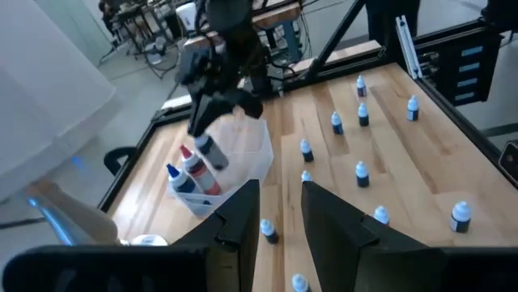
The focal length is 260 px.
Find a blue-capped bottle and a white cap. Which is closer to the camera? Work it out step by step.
Blue-capped bottle: pixel (413, 108), depth ≈ 49.8 cm
White cap: pixel (301, 280), depth ≈ 31.2 cm
Depths: 31.2 < 49.8
Answer: white cap
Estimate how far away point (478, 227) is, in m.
0.330
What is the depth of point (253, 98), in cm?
40.6
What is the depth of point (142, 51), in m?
5.192
